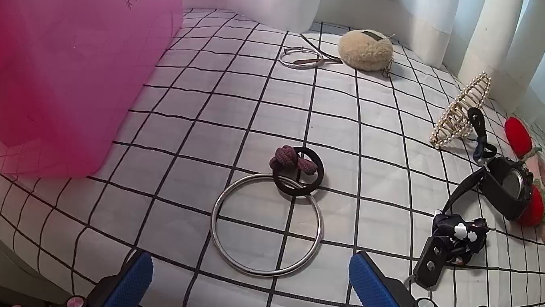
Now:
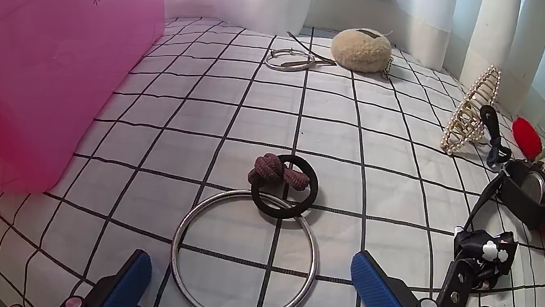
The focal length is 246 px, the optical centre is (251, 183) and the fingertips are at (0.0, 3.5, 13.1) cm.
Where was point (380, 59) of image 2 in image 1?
[382, 60]
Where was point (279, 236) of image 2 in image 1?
[294, 209]
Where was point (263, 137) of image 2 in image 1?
[279, 130]
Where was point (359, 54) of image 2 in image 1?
[363, 55]
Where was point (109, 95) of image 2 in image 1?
[140, 88]
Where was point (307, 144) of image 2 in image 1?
[315, 136]
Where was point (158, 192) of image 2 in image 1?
[196, 174]
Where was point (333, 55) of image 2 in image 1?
[340, 54]
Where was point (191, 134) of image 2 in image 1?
[219, 125]
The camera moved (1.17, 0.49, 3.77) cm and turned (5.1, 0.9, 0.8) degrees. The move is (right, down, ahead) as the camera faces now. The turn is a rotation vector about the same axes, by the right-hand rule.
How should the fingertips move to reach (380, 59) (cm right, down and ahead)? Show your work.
In image 1: (382, 60)
Lens distortion: too large to triangulate
Depth ≈ 20.5 cm
Right of the camera ≈ 13.4 cm
Down from the camera ≈ -12.7 cm
Offset = (right, down, depth) - fingertips = (13.4, -12.7, 20.5) - (0.0, 3.5, 13.1) = (13.4, -16.2, 7.4) cm
Between the fingers? no
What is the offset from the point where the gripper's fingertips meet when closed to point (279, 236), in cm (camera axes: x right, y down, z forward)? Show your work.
In image 1: (294, 209)
Lens distortion: small
Corrected for the turn = (294, 209) rotated by (-5.1, -0.9, -0.8) degrees = (291, 231)
Parallax in x = 291 - 279 = 12 px
Pixels from centre = 291 - 251 = 40 px
Depth = (focal length * move right - pixels from centre * move ahead) / parallax = (246 * 1.17 - 40 * 3.77) / 12 = (287.82 - 150.8) / 12 = 137.02 / 12 = 11.4 cm
Right of the camera = (x - centre x) * depth / focal length = (279 - 251) * 11.4 / 246 = 1.3 cm
Down from the camera = (y - centre y) * depth / focal length = (236 - 183) * 11.4 / 246 = 2.5 cm
Offset = (right, down, depth) - fingertips = (1.3, 2.5, 11.4) - (0.0, 3.5, 13.1) = (1.3, -1.0, -1.7) cm
Between the fingers? maybe
